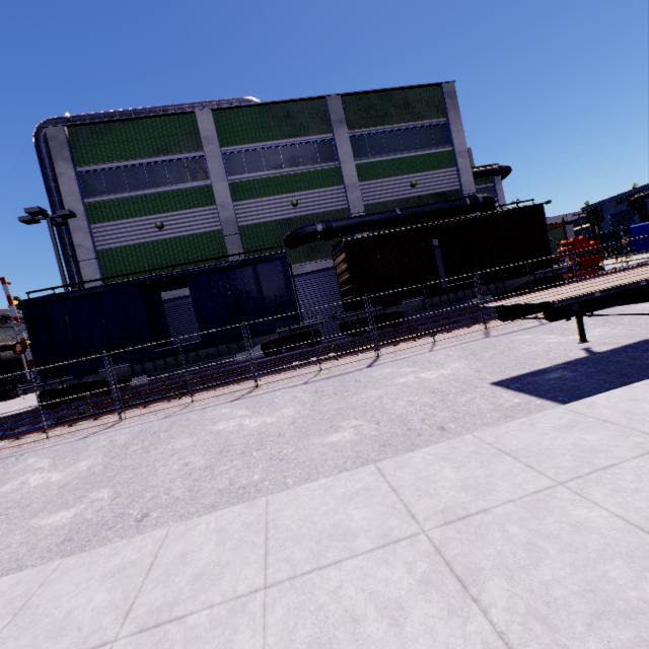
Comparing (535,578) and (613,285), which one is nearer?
(535,578)

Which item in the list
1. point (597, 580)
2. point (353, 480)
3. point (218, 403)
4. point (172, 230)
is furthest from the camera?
point (172, 230)

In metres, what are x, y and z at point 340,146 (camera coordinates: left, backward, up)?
(-0.99, -20.50, 11.24)

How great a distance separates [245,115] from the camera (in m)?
19.7

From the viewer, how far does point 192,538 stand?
3088 mm

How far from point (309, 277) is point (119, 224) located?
11.4m

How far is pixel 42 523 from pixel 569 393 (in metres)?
8.89

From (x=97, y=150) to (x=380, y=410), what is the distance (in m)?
21.6

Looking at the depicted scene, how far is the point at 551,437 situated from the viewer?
11.4 ft

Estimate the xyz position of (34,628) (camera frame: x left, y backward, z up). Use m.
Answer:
(2.16, -2.42, -2.27)

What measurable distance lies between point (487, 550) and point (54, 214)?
81.3ft

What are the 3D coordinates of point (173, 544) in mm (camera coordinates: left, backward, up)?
(1425, -3070, -2077)

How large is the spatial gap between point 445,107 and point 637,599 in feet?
86.6

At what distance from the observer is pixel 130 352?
1403 cm

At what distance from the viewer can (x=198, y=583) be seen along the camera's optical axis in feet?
8.23

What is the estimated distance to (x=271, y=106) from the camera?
65.6ft

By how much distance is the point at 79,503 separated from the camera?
18.2ft

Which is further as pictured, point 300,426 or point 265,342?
point 265,342

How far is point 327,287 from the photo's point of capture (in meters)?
20.9

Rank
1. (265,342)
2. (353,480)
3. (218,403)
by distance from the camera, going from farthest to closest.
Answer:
(265,342) > (218,403) > (353,480)

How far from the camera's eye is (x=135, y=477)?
6.16 m

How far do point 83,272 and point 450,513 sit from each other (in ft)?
71.1

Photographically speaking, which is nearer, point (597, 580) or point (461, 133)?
point (597, 580)
